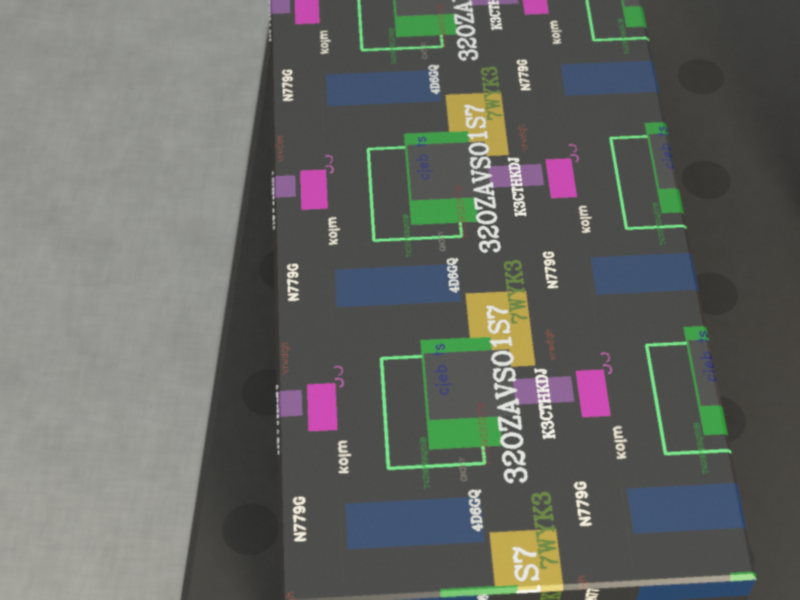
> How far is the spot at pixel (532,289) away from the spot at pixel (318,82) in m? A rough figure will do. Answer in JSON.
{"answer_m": 0.07}
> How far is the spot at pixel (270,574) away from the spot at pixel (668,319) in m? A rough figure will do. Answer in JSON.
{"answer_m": 0.10}
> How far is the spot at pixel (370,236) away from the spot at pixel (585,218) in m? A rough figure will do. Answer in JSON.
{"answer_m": 0.05}
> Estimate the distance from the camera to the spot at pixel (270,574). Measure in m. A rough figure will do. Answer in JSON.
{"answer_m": 0.33}
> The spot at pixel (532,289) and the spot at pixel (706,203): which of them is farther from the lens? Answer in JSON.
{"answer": "spot at pixel (706,203)"}
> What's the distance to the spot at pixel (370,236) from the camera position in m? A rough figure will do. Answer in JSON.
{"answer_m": 0.33}
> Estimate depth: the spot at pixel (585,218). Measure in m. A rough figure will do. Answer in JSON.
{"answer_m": 0.33}
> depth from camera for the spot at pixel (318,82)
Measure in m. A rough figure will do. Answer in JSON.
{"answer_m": 0.35}
